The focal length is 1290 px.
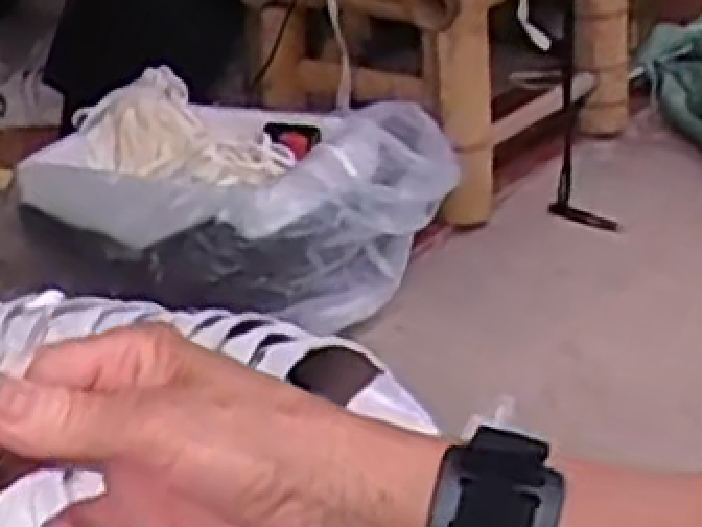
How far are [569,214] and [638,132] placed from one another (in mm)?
324

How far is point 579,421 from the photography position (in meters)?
1.33

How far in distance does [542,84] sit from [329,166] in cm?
55.2

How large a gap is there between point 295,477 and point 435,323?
39.97 inches

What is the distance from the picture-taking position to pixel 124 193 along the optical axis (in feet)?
4.39

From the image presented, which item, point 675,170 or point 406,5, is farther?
point 675,170

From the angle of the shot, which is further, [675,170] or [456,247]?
[675,170]

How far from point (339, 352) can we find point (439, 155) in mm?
542

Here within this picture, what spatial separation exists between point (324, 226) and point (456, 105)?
13.24 inches

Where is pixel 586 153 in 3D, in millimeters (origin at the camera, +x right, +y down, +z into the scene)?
(330, -155, 1853)

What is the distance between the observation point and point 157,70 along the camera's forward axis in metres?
1.51

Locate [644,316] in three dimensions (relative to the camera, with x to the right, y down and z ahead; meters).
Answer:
(0.323, 0.058, 1.471)

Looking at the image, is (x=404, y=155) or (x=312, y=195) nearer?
(x=312, y=195)

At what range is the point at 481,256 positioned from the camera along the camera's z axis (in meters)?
1.54

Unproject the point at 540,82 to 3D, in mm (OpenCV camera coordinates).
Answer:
(257, -246, 1778)

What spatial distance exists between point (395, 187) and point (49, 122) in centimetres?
65.7

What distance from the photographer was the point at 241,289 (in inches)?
50.33

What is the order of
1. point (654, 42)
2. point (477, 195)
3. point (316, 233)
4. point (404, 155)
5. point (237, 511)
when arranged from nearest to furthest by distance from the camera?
1. point (237, 511)
2. point (316, 233)
3. point (404, 155)
4. point (477, 195)
5. point (654, 42)

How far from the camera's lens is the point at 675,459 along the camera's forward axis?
128.7 cm

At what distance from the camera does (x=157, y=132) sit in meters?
1.48

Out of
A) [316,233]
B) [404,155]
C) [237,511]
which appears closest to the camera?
[237,511]

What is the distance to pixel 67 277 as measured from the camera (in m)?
1.40

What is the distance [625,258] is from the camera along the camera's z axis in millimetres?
1577
